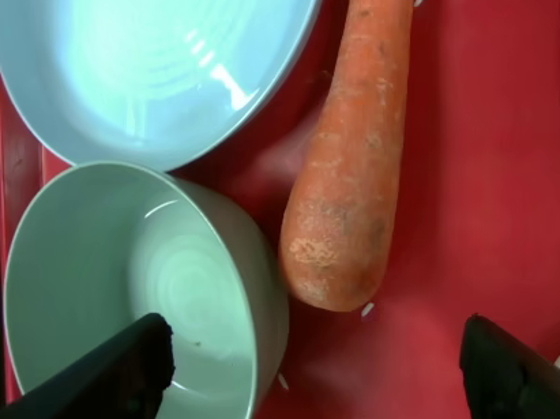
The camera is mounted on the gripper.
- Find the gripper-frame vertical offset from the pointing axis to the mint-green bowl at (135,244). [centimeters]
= down by 4.0
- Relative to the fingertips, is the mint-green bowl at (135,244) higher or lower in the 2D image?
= Higher
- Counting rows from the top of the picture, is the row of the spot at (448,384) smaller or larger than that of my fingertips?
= Larger
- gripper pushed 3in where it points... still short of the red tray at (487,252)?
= No
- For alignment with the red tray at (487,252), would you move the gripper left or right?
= right
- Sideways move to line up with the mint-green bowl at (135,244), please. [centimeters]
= left by 8.1
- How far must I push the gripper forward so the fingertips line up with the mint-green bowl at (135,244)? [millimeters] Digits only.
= 96
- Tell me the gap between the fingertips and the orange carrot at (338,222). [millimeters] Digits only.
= 43
